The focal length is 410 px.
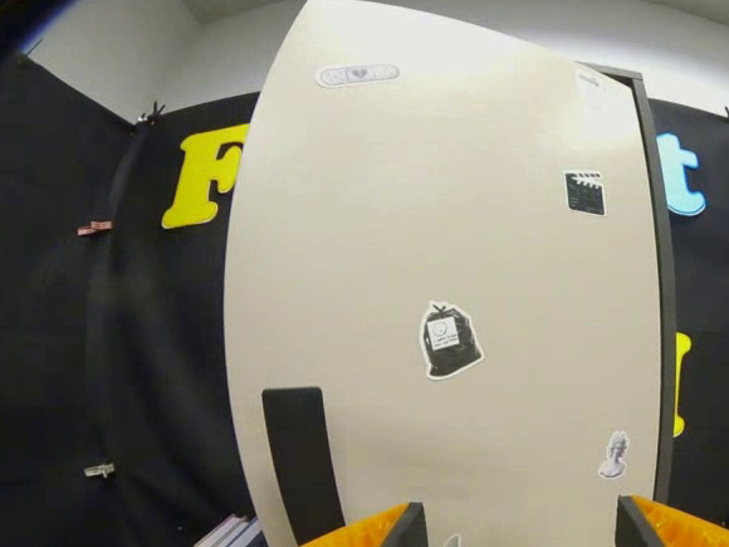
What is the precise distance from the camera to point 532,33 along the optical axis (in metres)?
0.674

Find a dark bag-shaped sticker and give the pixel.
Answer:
[450, 341]

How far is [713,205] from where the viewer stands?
418mm

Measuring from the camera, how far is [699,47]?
0.593m

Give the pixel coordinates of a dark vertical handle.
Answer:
(302, 464)

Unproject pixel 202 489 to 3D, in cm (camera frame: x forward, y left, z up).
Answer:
(41.8, 22.9, -27.7)

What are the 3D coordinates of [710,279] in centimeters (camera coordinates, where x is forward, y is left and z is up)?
(39.7, -44.0, 0.7)

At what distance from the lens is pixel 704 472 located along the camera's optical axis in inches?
13.24

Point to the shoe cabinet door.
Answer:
(445,240)

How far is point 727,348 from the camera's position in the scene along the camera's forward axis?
1.210ft

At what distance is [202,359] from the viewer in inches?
17.78

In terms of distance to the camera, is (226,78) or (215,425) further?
(226,78)

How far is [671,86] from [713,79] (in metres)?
0.141

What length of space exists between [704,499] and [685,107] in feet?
2.314

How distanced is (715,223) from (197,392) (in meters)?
0.718

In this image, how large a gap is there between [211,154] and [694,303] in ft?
2.177

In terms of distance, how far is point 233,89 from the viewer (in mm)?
1072

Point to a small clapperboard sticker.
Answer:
(585, 193)

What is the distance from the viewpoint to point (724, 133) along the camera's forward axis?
0.446 metres
